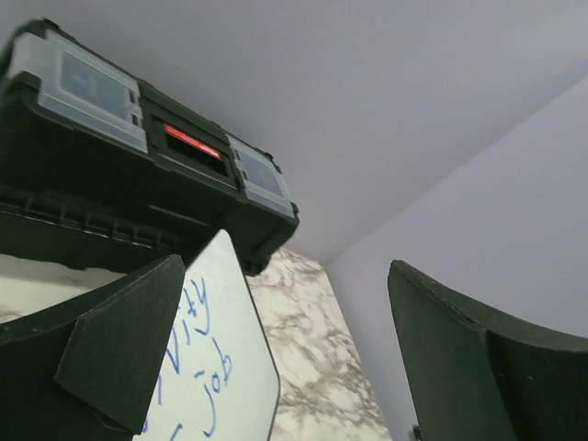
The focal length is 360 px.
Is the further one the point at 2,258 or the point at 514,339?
the point at 2,258

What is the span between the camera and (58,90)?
33.5cm

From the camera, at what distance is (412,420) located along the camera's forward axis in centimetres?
78.5

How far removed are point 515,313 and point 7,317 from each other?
835 mm

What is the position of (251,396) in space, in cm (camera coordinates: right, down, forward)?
(-5.9, 22.6, 47.1)

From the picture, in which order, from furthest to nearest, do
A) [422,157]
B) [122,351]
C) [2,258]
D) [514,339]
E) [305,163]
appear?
1. [422,157]
2. [305,163]
3. [2,258]
4. [122,351]
5. [514,339]

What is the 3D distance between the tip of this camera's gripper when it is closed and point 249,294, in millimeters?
389

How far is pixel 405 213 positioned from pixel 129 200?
744 millimetres

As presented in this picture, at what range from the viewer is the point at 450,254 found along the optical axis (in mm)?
854

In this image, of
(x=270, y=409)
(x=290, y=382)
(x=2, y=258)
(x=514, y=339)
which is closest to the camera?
(x=514, y=339)

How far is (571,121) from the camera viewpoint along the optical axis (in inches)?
30.49

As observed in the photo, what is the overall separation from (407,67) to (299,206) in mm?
368

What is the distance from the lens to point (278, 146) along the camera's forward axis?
0.695m

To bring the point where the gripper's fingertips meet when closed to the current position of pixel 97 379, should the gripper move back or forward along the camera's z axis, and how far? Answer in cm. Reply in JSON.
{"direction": "back", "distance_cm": 6.1}

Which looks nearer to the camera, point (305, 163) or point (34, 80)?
point (34, 80)

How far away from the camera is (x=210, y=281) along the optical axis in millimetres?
416

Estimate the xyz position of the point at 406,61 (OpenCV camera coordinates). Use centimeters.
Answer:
(19.8, -29.4, 64.2)

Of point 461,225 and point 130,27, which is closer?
point 130,27

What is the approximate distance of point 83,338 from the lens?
0.082m

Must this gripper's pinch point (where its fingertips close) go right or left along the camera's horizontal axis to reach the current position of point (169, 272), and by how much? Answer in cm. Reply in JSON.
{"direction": "left", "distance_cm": 4.2}

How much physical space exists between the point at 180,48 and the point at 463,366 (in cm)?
55.3

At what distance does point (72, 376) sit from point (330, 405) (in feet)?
2.290

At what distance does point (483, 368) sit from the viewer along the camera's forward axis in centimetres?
7.3

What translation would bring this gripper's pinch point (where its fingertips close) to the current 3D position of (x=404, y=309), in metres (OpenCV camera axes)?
(0.044, 0.011, -0.024)

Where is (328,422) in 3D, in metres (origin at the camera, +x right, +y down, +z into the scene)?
(0.059, 0.364, 0.660)

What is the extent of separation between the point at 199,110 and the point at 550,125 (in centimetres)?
76.2

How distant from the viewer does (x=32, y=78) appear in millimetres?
318
